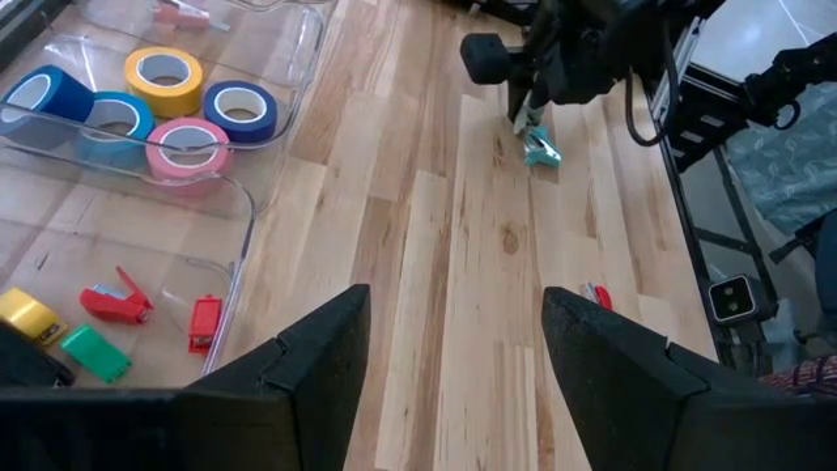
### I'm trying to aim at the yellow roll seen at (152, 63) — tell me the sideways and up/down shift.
Left by 9.9 in / up by 3.0 in

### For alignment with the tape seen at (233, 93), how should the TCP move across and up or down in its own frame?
Left by 7.2 in / up by 1.9 in

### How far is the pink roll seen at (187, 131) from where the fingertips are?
Around 13.3 in

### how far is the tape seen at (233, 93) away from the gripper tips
Around 14.3 in

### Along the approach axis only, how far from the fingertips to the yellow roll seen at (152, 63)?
Around 12.1 in

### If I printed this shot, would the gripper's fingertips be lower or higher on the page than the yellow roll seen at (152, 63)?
Lower

